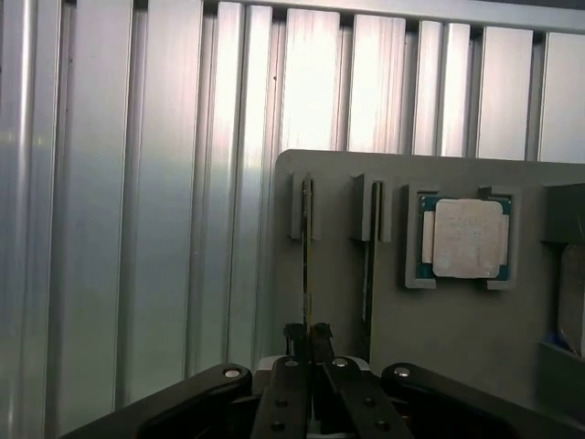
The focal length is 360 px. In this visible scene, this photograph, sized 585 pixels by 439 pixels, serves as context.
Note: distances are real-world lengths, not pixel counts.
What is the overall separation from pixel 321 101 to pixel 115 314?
0.17 meters

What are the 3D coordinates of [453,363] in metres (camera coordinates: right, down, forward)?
(0.096, 0.082, 0.210)

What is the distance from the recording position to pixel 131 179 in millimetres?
208

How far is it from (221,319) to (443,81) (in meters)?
0.20

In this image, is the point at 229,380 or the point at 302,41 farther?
the point at 302,41

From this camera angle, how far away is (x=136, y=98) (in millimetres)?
208

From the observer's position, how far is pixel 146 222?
20.8cm

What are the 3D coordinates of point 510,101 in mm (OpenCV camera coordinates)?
(134, -75, 218)

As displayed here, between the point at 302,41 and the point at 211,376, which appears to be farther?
the point at 302,41

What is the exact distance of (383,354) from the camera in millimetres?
207

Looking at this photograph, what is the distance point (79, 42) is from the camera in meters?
0.20

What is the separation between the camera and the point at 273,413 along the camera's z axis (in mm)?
80

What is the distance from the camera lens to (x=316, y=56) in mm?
212

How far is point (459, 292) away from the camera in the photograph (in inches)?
8.25

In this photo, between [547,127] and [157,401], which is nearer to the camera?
[157,401]

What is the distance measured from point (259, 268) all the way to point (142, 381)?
0.313 ft

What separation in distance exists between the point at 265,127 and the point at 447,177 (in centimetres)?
11.0

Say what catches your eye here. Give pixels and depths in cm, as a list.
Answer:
- gray holder [457, 366]: 21.0 cm
- ram [306, 261]: 19.7 cm
- ribbed counter [137, 229]: 20.8 cm
